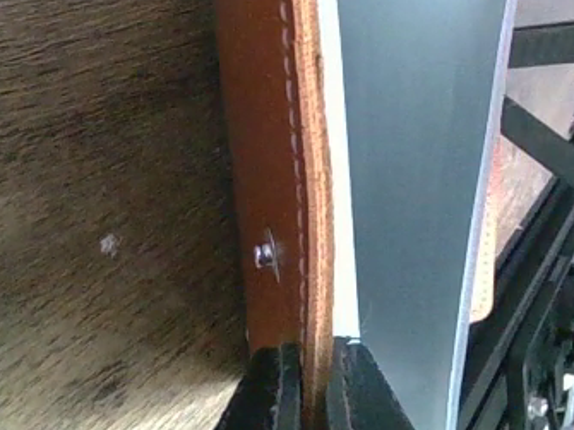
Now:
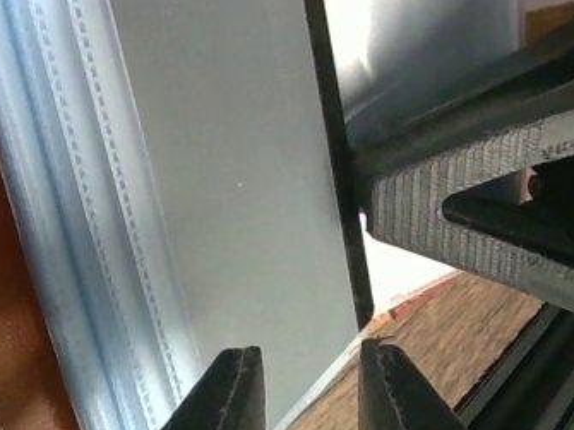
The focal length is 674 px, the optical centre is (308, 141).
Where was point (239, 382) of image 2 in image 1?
on the gripper
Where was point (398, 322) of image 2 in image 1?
hidden
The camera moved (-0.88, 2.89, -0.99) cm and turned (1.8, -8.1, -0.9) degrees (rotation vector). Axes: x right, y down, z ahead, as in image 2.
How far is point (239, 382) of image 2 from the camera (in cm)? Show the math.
Same point in image 1: it moves with the camera, so can't triangulate
Depth ~ 7.8 cm
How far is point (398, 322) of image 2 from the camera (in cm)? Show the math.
Same point in image 1: hidden, so can't triangulate
Depth ~ 18.4 cm
